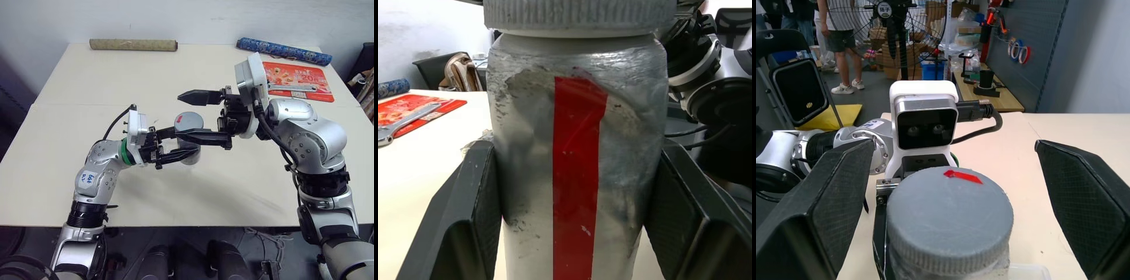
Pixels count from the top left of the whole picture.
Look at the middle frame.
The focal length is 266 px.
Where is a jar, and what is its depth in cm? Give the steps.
Pixel: (577, 159)
Edges: (493, 130), (663, 130)
Size in pixels = 663 - 493 = 170 px
Actual size ≈ 4.5 cm
Distance = focal length * actual size / size in pixels = 266 * 4.5 / 170 = 7.0 cm
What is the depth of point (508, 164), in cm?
7.4
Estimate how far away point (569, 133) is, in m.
0.063
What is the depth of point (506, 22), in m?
0.062
